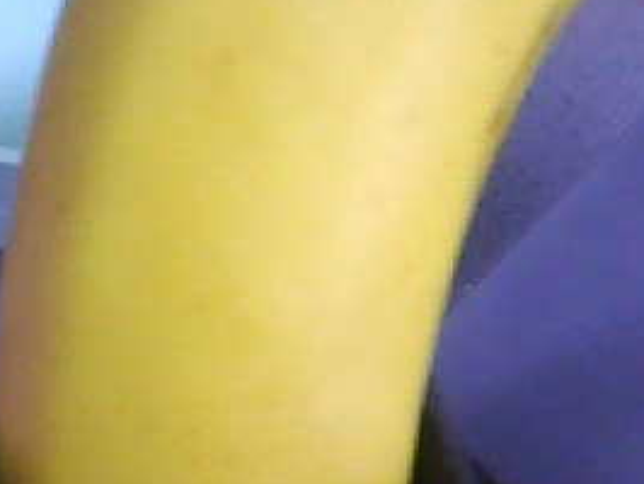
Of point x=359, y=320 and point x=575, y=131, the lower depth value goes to point x=359, y=320.
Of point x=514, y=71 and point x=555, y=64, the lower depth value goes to point x=514, y=71.
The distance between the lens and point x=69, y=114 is 9.2 centimetres.
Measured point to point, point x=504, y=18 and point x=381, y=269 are 2.2 centimetres apart.
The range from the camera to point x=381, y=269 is 9.3 centimetres.
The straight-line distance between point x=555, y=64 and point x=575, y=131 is 4.4 centimetres.
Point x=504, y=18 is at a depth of 9.3 centimetres.
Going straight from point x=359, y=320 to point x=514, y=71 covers 2.4 centimetres.
